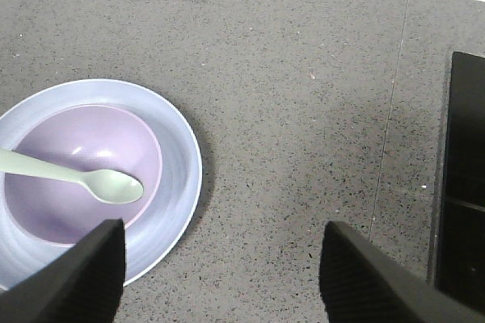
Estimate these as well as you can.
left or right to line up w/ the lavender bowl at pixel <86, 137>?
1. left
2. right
1

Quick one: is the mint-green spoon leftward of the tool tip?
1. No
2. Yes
2

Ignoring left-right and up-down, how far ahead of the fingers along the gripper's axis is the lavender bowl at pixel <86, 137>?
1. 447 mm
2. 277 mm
2

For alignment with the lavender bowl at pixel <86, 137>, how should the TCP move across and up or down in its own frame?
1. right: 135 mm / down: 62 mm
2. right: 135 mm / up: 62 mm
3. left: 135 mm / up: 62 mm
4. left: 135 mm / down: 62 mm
4

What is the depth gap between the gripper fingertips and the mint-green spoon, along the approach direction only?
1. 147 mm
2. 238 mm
2

